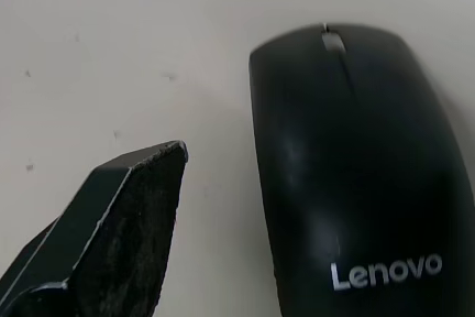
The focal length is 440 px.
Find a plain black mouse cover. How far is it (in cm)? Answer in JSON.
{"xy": [369, 207], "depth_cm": 10.2}
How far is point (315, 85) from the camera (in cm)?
12.7
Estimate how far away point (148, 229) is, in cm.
7.6
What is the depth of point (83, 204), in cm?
6.4
